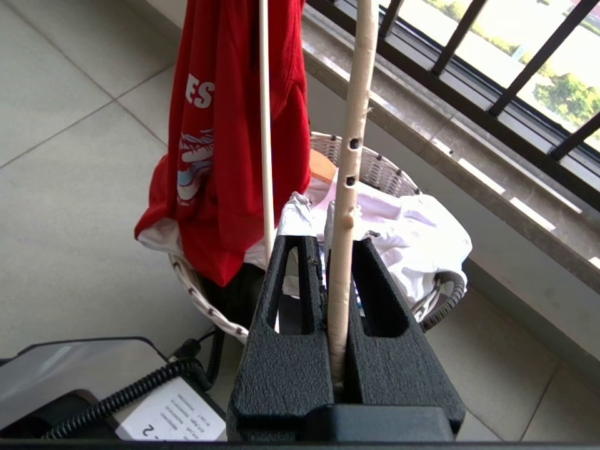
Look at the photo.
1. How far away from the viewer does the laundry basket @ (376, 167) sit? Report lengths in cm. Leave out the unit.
65.1
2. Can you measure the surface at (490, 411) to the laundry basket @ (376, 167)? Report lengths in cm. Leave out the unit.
57.0
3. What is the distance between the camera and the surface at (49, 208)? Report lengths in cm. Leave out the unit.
86.4
